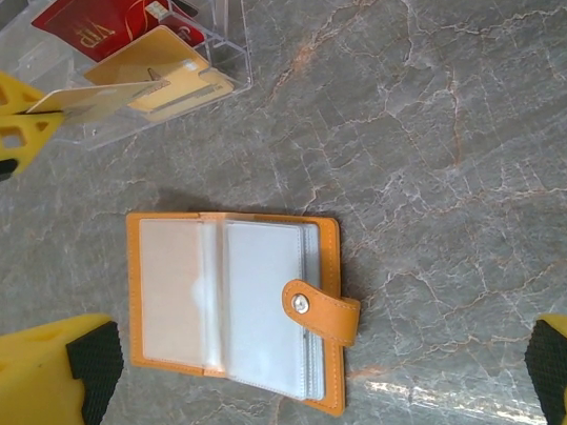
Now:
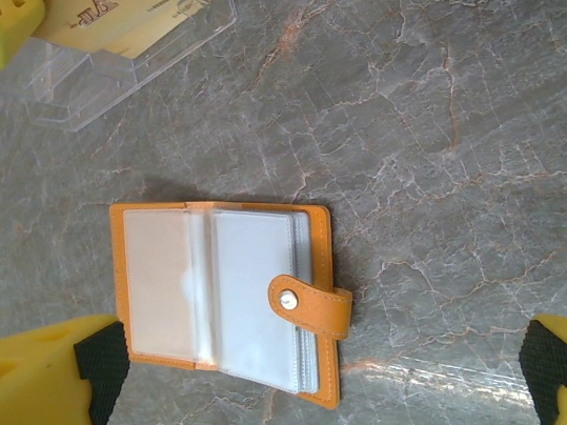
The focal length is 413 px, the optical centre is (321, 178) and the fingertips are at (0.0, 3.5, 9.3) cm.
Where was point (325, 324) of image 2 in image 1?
[334, 330]
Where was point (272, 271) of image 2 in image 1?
[283, 279]
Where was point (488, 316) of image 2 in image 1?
[489, 325]
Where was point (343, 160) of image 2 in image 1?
[352, 175]
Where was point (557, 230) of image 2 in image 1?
[554, 244]
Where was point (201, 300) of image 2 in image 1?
[211, 307]
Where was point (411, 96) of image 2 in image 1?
[418, 115]
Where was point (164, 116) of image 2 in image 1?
[180, 129]
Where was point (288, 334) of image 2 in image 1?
[296, 340]
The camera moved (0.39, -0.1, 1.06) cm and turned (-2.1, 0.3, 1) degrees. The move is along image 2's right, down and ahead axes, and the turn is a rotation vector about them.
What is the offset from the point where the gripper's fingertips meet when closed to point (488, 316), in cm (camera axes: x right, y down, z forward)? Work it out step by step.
In image 1: (489, 325)
Lens distortion: small
Corrected for the turn = (489, 325) rotated by (2.1, -0.3, -1) degrees = (487, 305)
Shift in y = 305 - 316 = -11 px
Pixels from centre = 305 - 178 = 127 px
Depth = (focal length * move down - pixels from centre * move ahead) / shift = (413 * (-0.1) - 127 * 1.06) / (-11) = (-41.3 - 134.62) / (-11) = -175.92 / (-11) = 16.0 cm
Right of the camera = (x - centre x) * depth / focal length = (488 - 321) * 16.0 / 413 = 6.5 cm
Down from the camera = (y - centre y) * depth / focal length = (316 - 178) * 16.0 / 413 = 5.3 cm
Offset = (right, down, depth) - fingertips = (6.5, 5.3, 16.0) - (0.0, 3.5, 9.3) = (6.5, 1.8, 6.7) cm
If I closed now, would that point be between the fingertips? no
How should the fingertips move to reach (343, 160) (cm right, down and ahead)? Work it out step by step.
In image 1: (352, 175)
Lens distortion: small
Corrected for the turn = (352, 175) rotated by (2.1, -0.3, -1) degrees = (350, 159)
Shift in x = 350 - 343 = 7 px, too small to triangulate
Estimated depth ~ 19.8 cm
Right of the camera = (x - centre x) * depth / focal length = (343 - 321) * 19.8 / 413 = 1.1 cm
Down from the camera = (y - centre y) * depth / focal length = (160 - 178) * 19.8 / 413 = -0.9 cm
Offset = (right, down, depth) - fingertips = (1.1, -0.9, 19.8) - (0.0, 3.5, 9.3) = (1.1, -4.4, 10.5) cm
If I closed now, would that point be between the fingertips? no
